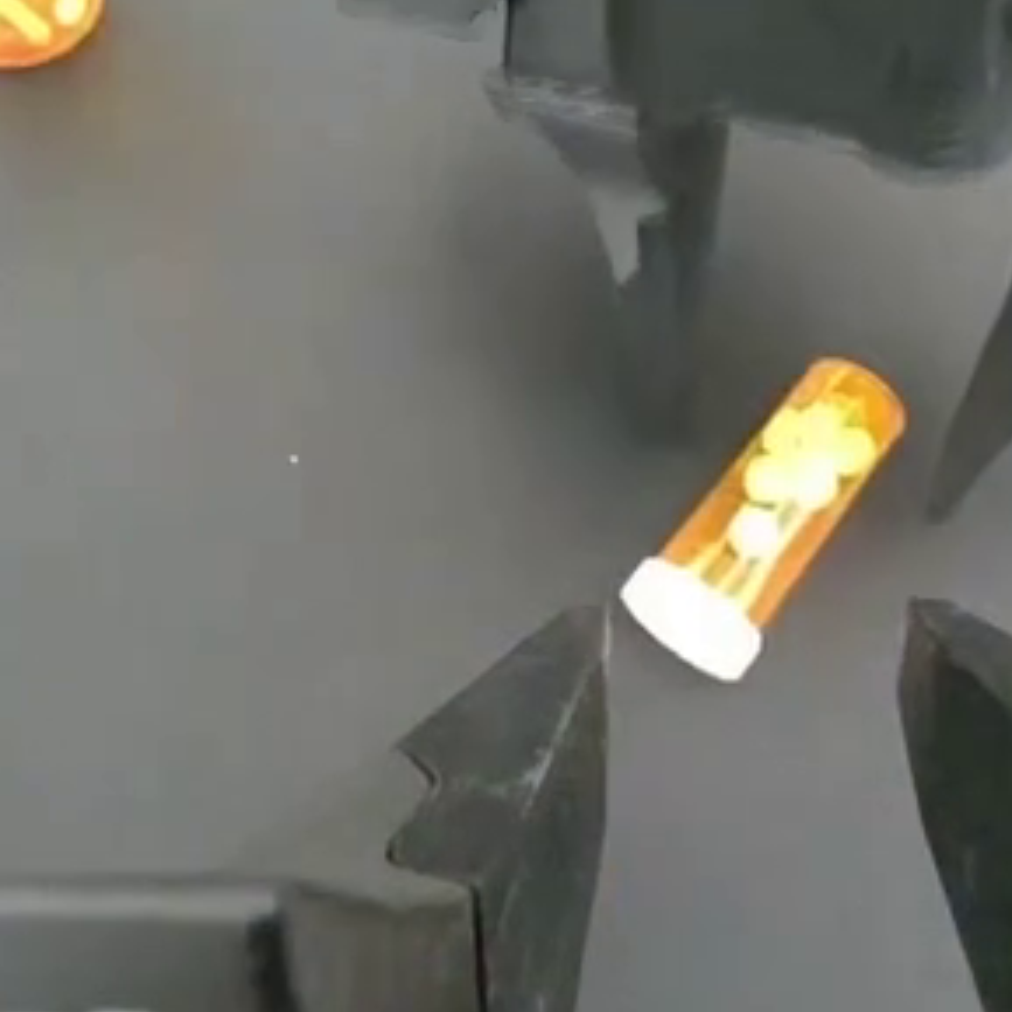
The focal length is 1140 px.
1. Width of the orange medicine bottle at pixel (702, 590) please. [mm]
23 mm
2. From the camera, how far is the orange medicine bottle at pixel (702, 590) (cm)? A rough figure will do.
21 cm
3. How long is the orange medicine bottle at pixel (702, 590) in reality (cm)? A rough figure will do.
7 cm
